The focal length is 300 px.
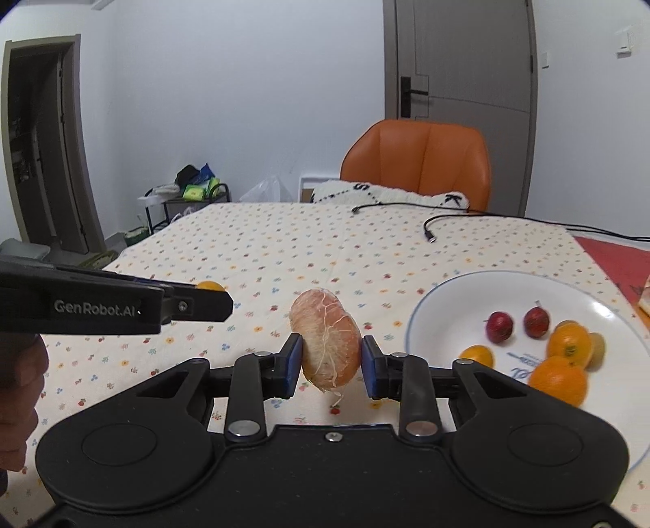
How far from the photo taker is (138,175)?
6.549 feet

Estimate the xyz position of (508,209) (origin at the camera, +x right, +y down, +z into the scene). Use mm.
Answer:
(1051, -357, 1597)

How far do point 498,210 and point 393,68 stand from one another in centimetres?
102.5

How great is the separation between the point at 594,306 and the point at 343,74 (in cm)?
168.8

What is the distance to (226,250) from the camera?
1.283ft

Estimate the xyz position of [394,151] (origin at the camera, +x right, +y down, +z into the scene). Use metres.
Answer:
(0.191, -0.372, 0.905)

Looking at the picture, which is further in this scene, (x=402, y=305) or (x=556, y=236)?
(x=556, y=236)

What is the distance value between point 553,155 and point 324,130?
127.3 cm

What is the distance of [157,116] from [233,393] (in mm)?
2390

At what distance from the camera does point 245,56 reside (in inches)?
57.78

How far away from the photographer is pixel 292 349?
0.12 metres

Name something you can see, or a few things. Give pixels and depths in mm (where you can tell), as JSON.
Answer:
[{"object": "doorway", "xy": [41, 142]}, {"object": "peeled pomelo segment", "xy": [330, 339], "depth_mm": 129}]

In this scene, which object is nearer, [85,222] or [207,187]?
[207,187]

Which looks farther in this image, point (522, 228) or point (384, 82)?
point (384, 82)

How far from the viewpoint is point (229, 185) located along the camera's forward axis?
6.240ft

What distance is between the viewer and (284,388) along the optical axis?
92 millimetres

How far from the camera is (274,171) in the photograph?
180.3 cm

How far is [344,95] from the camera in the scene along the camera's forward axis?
1.51m
